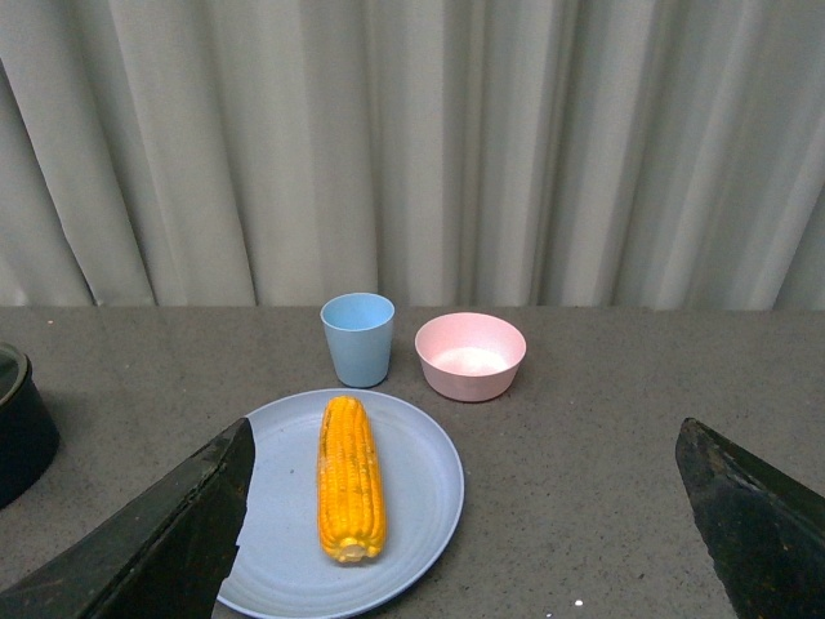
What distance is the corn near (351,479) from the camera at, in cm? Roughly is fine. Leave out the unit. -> 39
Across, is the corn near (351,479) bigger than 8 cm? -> No
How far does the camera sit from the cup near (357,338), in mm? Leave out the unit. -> 518
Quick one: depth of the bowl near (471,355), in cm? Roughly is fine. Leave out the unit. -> 60
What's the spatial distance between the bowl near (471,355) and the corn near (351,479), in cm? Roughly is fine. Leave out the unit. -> 26
